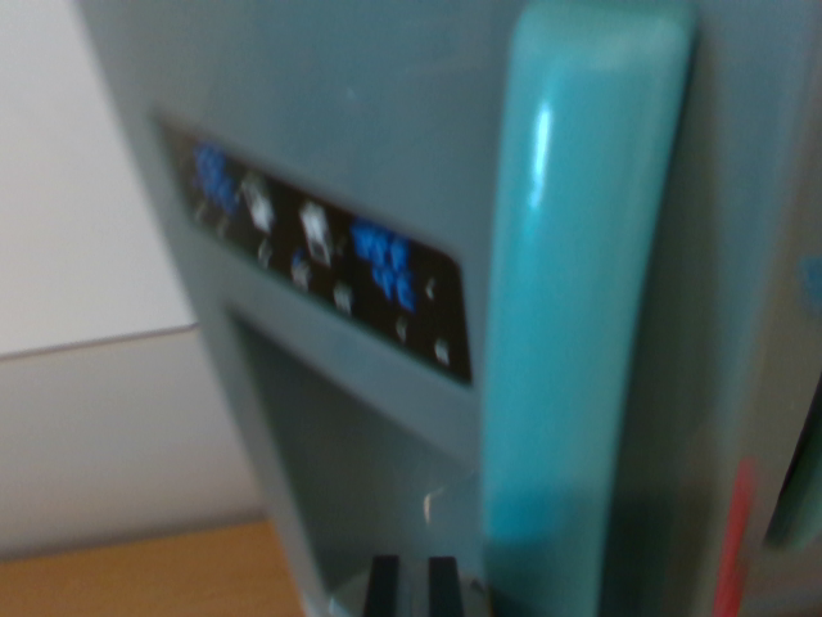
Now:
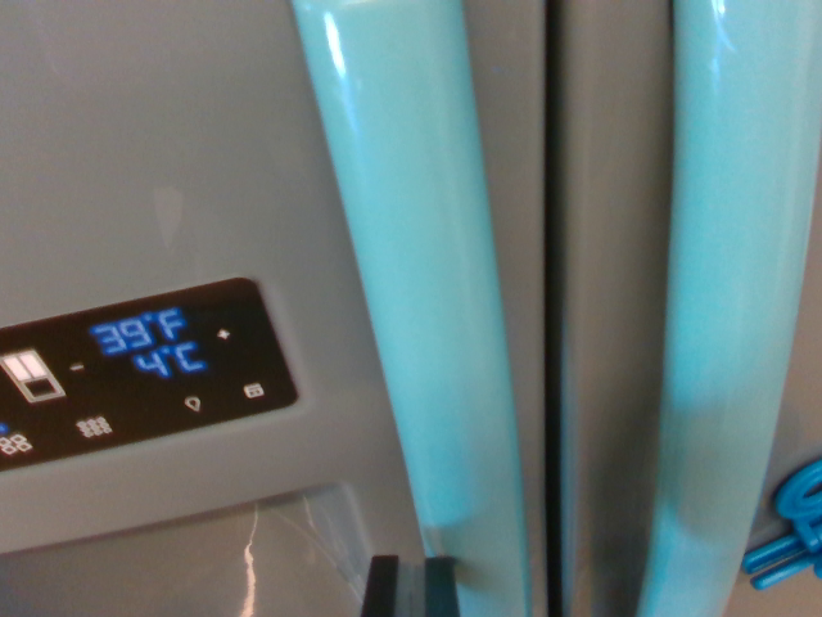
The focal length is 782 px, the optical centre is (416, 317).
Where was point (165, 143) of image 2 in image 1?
out of view
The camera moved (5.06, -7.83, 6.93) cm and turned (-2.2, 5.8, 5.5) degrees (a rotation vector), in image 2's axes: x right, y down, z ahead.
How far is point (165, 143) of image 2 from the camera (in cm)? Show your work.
In image 1: out of view, so can't triangulate
Depth ~ 12.5 cm
